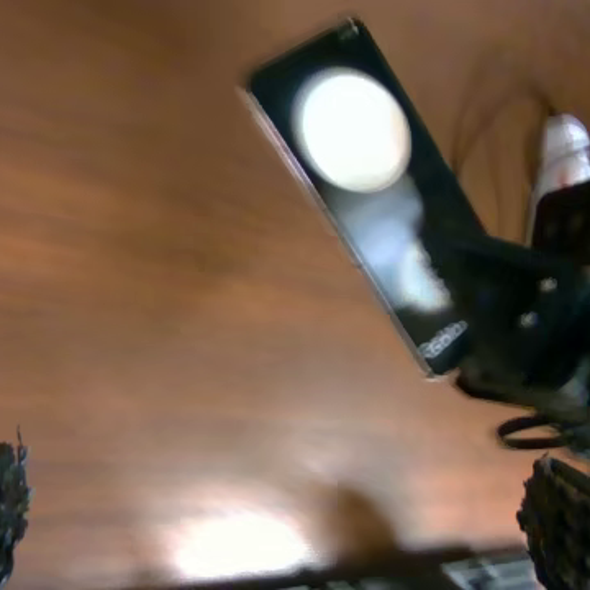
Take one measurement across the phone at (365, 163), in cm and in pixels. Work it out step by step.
Real size ≈ 15.0 cm
Edges: (296, 47), (465, 331)
Apparent size = √((465 - 296)² + (331 - 47)²) = 330 px
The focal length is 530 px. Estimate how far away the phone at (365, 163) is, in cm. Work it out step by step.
Distance from the camera = focal length × real size / apparent size = 530 × 15.0 / 330 = 24.1 cm
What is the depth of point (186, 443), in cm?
43.6
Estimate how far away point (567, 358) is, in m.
0.243
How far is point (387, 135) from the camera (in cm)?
23.9
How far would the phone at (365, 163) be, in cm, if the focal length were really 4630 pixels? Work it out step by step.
Distance from the camera = focal length × real size / apparent size = 4630 × 15.0 / 330 = 210.5 cm
